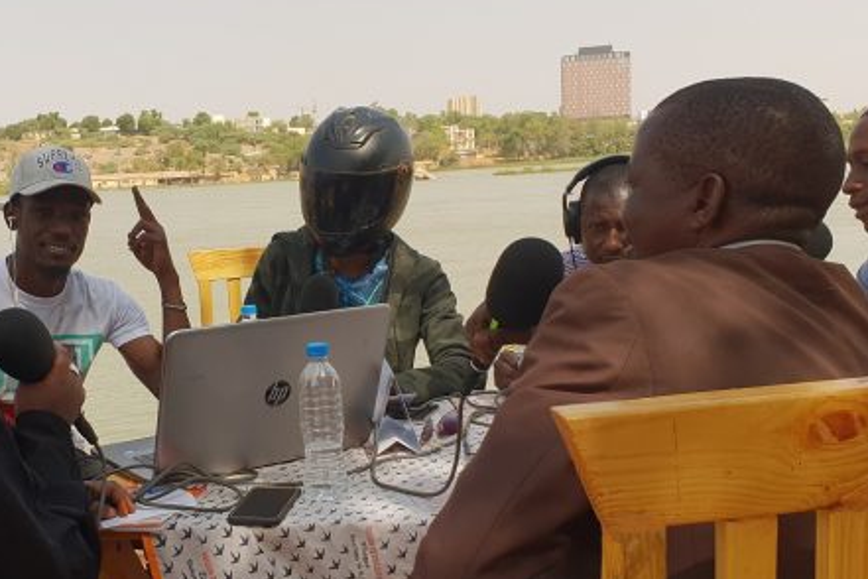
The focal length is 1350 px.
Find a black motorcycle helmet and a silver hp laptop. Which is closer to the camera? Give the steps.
Black motorcycle helmet: at (355, 180), depth ≈ 297.5 cm
Silver hp laptop: at (262, 386), depth ≈ 209.1 cm
Depths: 209.1 < 297.5
Answer: silver hp laptop
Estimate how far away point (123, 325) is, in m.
2.836
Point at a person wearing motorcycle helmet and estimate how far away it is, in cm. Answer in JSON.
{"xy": [369, 253], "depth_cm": 304.0}
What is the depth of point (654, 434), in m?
1.269
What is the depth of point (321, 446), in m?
2.206
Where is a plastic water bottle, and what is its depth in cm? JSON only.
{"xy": [321, 418], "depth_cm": 219.9}
